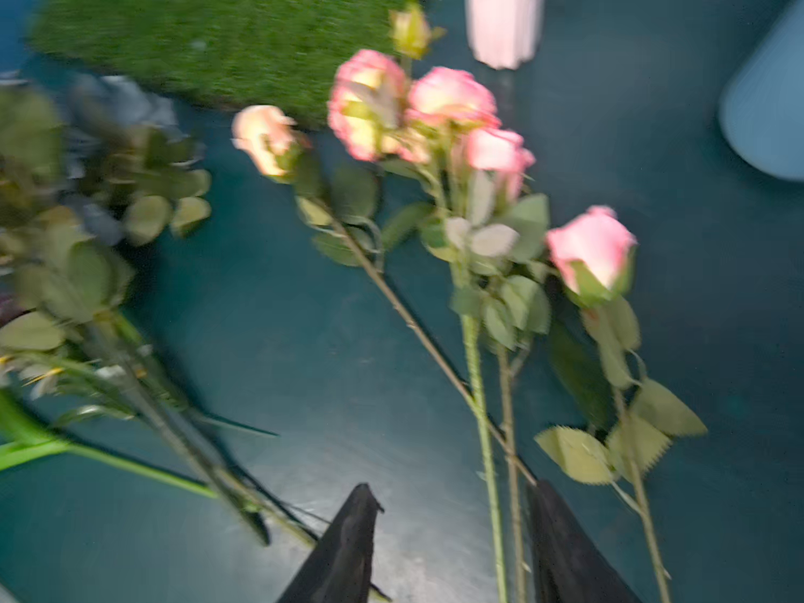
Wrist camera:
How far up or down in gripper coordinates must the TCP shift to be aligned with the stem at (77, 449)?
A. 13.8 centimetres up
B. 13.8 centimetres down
B. 13.8 centimetres down
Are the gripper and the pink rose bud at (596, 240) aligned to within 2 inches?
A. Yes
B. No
B. No
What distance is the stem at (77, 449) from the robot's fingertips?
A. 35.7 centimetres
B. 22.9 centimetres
A. 35.7 centimetres
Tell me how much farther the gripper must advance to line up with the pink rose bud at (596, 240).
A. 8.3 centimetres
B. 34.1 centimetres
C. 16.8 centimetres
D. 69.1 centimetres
C. 16.8 centimetres
